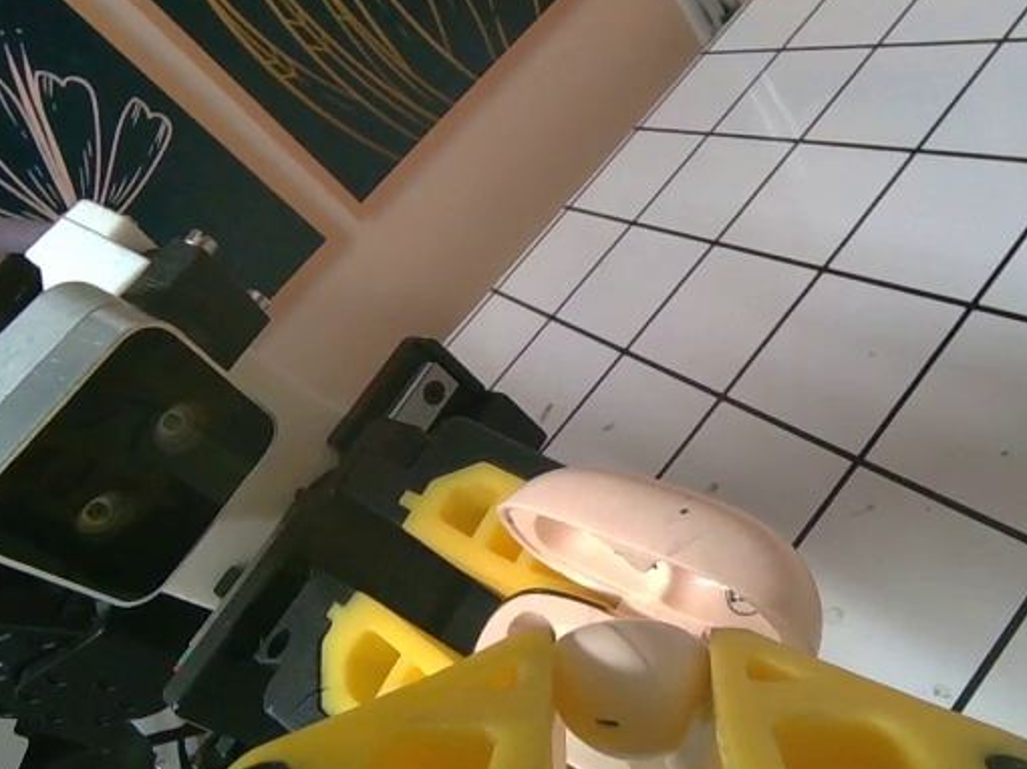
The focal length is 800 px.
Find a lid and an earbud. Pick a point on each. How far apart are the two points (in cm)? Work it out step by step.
Lid: pixel (697, 566), depth ≈ 10.4 cm
Earbud: pixel (629, 673), depth ≈ 8.4 cm
Difference across the image ≈ 1.2 cm
Depth difference = 10.4 - 8.4 = 2.0 cm
Total distance = √(difference across the image² + depth difference²) = √(1.2² + 2.0²) = 2.3 cm
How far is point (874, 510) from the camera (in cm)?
36.3
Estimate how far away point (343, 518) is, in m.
0.167
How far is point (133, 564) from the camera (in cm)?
13.2
